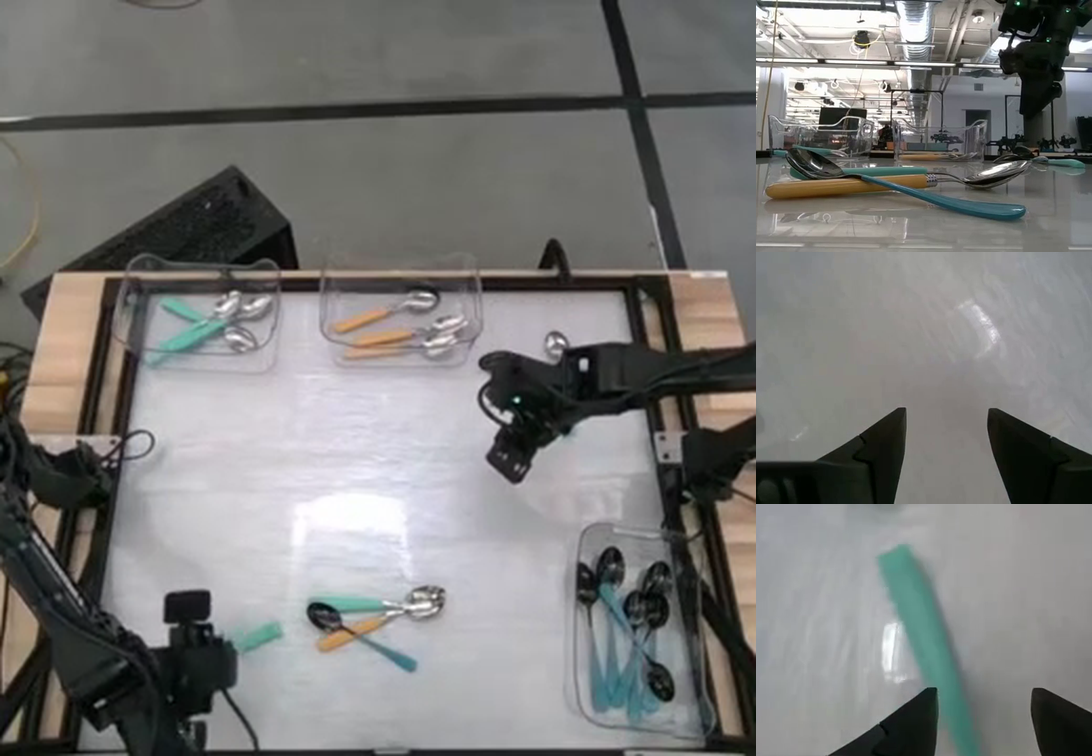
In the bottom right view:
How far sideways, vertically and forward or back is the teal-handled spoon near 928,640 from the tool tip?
left by 0.027 metres, up by 0.005 metres and forward by 0.060 metres

